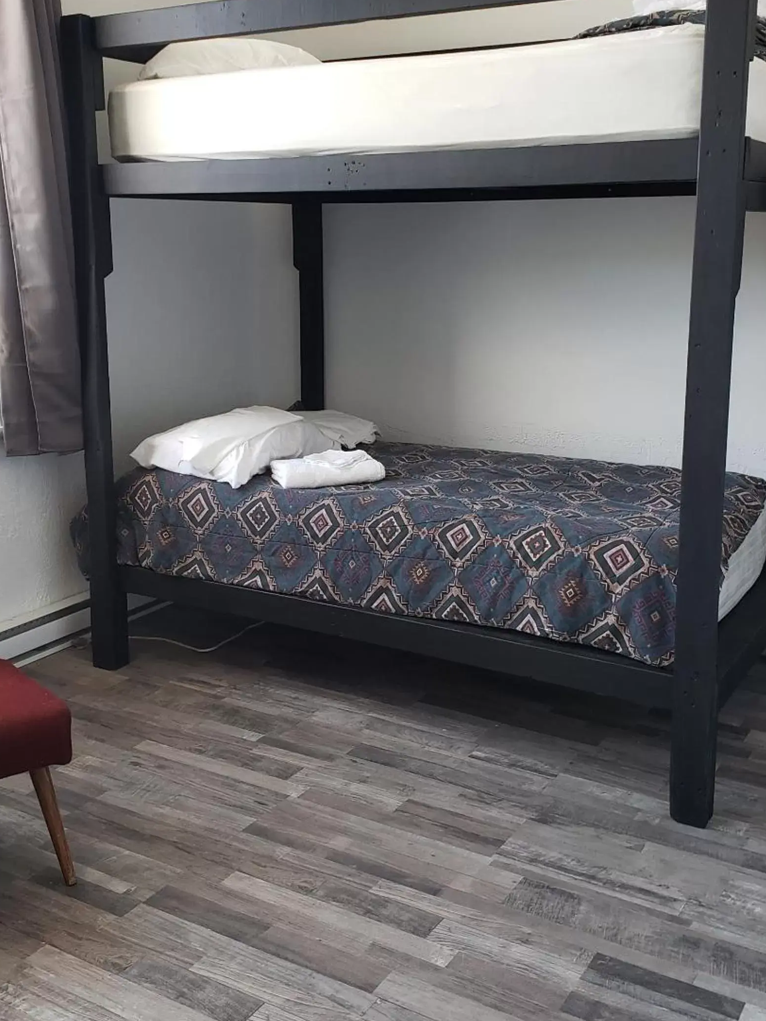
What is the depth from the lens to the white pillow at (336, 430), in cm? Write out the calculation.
Opposite edges: (300, 416), (377, 438)
Physical span parallel to the image plane ≈ 24.8 cm
Apparent span = √((377 − 300)² + (438 − 416)²) = 80 px
Focal length ≈ 1110 px
Distance = focal length × physical span / apparent span = 1110 × 24.8 / 80 = 344.1 cm
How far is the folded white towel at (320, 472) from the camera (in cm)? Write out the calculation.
Opposite edges: (271, 477), (383, 466)
Physical span parallel to the image plane ≈ 29.7 cm
Apparent span = √((383 − 271)² + (477 − 466)²) = 113 px
Distance = focal length × physical span / apparent span = 1110 × 29.7 / 113 = 291.7 cm
